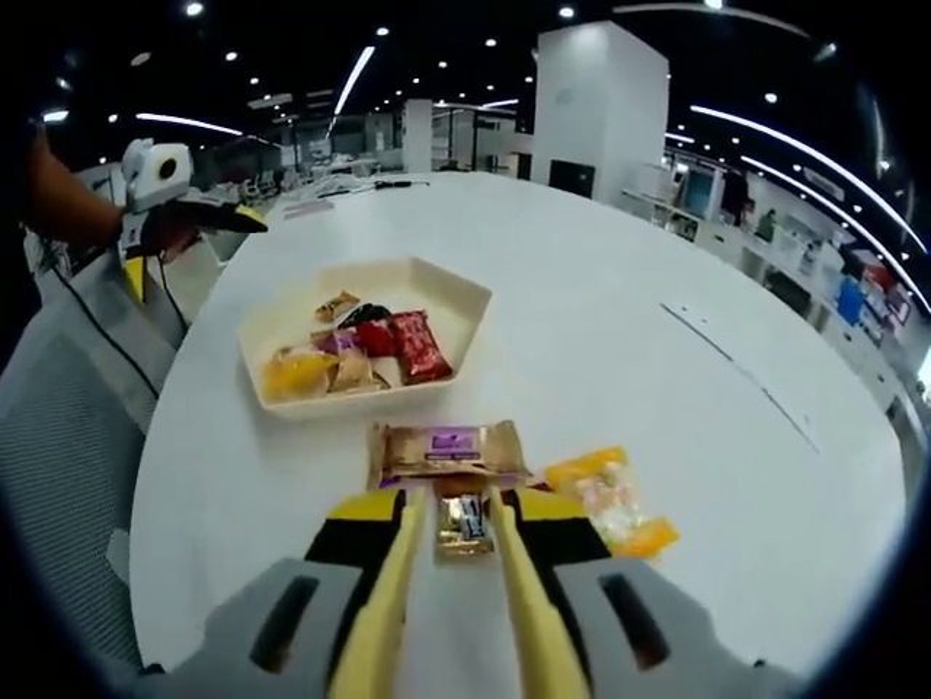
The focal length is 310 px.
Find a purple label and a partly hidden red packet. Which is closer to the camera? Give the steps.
Purple label: pixel (451, 443), depth ~ 15.5 cm
Partly hidden red packet: pixel (422, 363), depth ~ 20.5 cm
Comparison: 15.5 < 20.5
Answer: purple label
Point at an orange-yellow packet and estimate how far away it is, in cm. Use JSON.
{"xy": [597, 479], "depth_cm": 13.8}
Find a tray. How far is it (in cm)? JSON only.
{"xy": [402, 284], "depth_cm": 32.1}
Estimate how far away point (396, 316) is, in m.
0.255
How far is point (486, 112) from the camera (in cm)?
483.0
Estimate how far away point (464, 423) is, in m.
0.190
